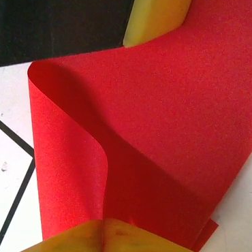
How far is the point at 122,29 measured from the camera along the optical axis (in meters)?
0.07

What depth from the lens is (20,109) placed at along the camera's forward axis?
136 millimetres

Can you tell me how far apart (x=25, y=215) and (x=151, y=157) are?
0.237 feet

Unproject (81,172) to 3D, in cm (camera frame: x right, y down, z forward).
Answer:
(-1.8, 1.9, 10.9)

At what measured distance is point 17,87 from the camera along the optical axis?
13.9cm

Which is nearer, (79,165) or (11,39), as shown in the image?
(11,39)

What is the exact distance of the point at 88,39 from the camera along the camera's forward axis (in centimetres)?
6.7

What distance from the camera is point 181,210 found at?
0.294 ft

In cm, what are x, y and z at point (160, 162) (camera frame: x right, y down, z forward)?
(1.2, 1.3, 9.5)

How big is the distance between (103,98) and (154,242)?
5.9 centimetres

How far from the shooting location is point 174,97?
9.6 cm

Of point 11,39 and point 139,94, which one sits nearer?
point 11,39

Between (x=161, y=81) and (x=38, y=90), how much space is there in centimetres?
5.9

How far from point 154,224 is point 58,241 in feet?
0.12

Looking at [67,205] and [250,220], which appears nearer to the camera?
[250,220]

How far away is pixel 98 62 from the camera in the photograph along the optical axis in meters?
0.11

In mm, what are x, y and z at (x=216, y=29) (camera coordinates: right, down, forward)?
(29, -32, 93)

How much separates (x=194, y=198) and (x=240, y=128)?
0.085 ft

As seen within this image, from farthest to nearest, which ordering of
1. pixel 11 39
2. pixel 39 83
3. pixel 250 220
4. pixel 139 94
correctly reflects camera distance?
pixel 39 83 > pixel 139 94 > pixel 250 220 > pixel 11 39

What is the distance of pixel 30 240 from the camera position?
0.12 meters

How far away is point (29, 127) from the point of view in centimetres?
13.1

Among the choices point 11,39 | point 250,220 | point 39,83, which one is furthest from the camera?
point 39,83
